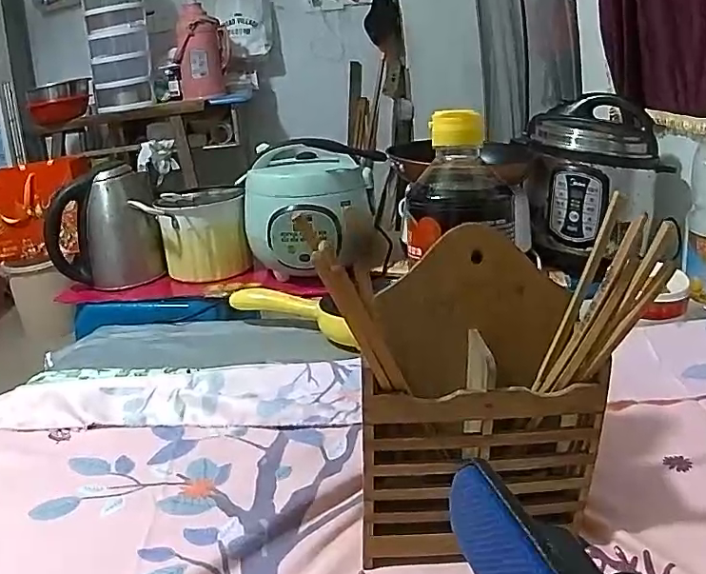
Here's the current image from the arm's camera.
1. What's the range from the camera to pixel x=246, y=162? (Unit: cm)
222.2 centimetres
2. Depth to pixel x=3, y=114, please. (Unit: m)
1.959 metres
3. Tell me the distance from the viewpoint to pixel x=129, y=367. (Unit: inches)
27.0 inches
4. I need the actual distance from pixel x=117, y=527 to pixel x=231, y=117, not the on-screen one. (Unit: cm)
189.6 centimetres
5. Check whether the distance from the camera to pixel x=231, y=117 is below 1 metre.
No
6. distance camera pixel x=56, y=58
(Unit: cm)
219.3 centimetres
